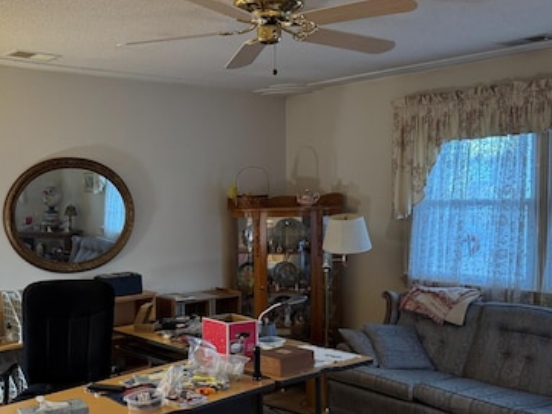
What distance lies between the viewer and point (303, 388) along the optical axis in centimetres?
514

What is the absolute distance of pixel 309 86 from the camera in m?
5.28

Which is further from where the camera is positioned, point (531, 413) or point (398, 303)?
point (398, 303)

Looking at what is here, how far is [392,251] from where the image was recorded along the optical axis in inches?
201

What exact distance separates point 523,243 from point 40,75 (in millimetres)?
3299

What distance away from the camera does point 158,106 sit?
16.1 ft

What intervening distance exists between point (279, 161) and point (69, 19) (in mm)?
2957

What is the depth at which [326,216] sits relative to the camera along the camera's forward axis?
511 centimetres

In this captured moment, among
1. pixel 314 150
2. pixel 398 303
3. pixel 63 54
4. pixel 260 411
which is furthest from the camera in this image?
pixel 314 150

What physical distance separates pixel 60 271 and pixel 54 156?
0.77 metres

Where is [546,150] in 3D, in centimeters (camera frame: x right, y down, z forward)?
(166, -34, 433)

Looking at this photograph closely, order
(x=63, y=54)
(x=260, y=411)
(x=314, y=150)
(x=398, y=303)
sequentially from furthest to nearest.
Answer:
1. (x=314, y=150)
2. (x=398, y=303)
3. (x=63, y=54)
4. (x=260, y=411)

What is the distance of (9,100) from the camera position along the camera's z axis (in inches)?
161

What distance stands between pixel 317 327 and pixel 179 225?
4.28ft

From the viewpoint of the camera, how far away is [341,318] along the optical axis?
5262mm

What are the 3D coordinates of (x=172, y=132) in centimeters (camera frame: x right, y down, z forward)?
(-79, -57, 501)

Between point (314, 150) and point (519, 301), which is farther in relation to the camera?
point (314, 150)

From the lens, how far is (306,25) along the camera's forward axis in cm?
264

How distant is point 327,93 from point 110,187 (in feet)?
6.58

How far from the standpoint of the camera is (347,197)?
5.40 metres

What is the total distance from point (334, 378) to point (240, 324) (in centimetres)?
153

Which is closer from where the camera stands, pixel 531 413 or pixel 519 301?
pixel 531 413

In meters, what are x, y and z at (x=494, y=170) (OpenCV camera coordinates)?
(1.42, -0.23, 4.54)
